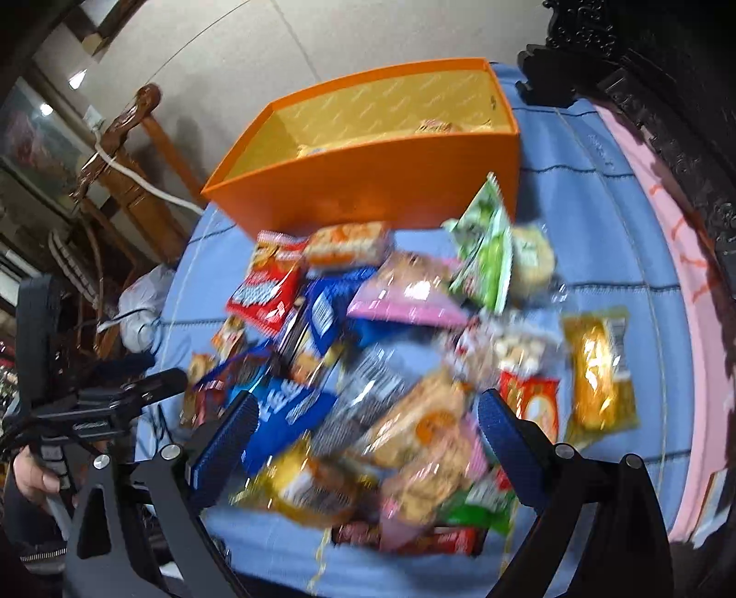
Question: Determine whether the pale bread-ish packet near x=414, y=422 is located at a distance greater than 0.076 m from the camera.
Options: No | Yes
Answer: Yes

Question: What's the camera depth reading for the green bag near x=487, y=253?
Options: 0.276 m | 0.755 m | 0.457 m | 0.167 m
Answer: 0.167 m

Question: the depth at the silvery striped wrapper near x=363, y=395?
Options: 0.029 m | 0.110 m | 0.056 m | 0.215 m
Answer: 0.215 m

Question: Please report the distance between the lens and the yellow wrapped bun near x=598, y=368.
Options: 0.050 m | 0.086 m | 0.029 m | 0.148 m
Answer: 0.148 m

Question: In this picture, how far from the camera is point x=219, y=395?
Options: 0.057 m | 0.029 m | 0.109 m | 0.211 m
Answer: 0.211 m

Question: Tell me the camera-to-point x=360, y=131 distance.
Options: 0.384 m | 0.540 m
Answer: 0.384 m

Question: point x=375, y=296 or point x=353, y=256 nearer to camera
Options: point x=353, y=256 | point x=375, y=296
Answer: point x=375, y=296

